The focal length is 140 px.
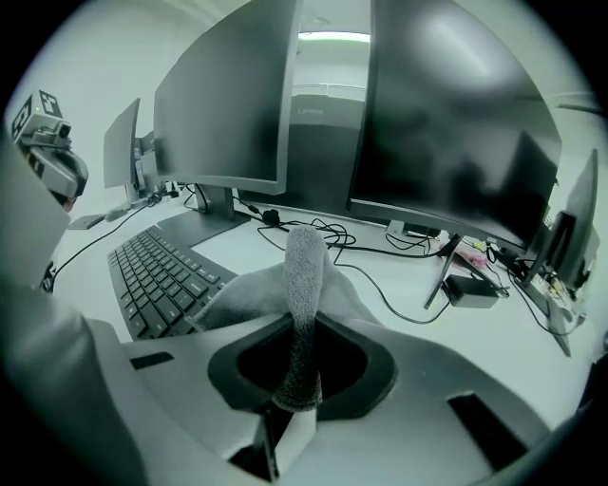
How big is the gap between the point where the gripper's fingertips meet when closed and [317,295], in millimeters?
21

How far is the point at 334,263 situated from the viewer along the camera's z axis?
0.239 m

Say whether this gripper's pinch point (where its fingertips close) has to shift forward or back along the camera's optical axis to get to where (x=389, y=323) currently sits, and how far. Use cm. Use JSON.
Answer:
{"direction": "forward", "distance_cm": 4.0}

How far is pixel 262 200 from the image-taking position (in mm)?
473

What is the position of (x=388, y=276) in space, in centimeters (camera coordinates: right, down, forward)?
(14.0, 5.7, 21.9)

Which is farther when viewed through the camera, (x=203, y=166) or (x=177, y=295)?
(x=203, y=166)

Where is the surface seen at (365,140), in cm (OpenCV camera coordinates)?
(6.2, -10.5, 12.3)

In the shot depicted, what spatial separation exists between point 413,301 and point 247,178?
11.45 inches

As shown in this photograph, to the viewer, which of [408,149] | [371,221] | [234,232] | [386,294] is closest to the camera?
[408,149]

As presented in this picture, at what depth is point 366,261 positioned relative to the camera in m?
0.252

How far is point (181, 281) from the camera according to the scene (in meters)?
0.140

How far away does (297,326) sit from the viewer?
9.4 cm

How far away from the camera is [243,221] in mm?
339

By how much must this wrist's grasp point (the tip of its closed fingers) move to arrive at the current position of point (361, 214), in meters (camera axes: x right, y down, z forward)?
(0.073, -0.087, 0.053)

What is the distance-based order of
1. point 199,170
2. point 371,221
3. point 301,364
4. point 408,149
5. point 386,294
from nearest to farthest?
point 301,364 < point 408,149 < point 386,294 < point 199,170 < point 371,221

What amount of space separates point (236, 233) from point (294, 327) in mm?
264

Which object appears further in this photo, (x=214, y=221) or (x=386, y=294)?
(x=214, y=221)

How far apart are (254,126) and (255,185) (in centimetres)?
7.2

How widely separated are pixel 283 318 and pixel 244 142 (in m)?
0.197

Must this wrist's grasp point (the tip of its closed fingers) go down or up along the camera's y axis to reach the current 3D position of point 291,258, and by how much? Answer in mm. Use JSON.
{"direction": "up", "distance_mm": 40}

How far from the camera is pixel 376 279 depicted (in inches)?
8.35

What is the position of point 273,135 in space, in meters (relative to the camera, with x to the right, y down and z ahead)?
(-0.035, -0.117, 0.133)

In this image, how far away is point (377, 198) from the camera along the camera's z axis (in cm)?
15.1

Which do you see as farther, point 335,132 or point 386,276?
point 335,132

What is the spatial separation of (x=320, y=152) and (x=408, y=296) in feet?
1.256

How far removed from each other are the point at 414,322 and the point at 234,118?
35.4 centimetres

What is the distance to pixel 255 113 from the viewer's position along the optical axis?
0.418ft
